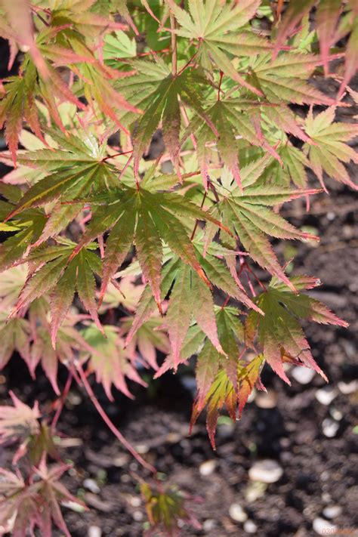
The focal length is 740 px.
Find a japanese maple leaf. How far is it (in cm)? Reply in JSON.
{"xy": [143, 230], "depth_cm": 33.7}
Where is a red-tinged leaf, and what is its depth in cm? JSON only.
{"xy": [149, 253], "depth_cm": 33.0}
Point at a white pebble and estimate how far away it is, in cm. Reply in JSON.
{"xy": [266, 471], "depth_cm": 58.3}
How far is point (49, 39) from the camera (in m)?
0.322
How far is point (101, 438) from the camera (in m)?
0.599
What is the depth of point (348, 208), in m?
0.630
